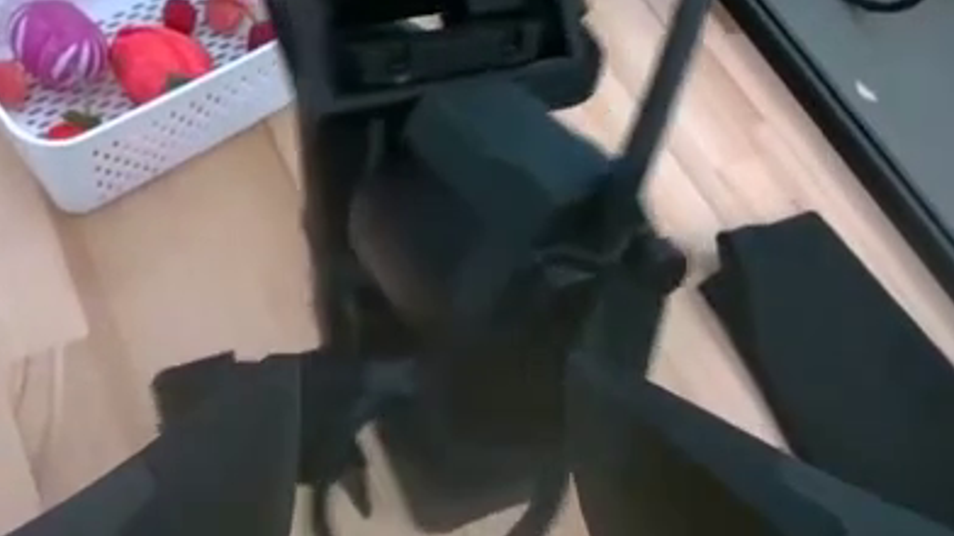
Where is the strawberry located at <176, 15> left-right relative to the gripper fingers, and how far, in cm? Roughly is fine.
Roughly 13cm left for the strawberry located at <176, 15>.
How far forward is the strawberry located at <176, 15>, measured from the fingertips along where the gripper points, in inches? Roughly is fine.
16in.
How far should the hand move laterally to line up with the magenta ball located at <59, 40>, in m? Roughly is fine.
Probably 0.18m left.
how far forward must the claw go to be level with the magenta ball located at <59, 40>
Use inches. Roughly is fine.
Roughly 14in.
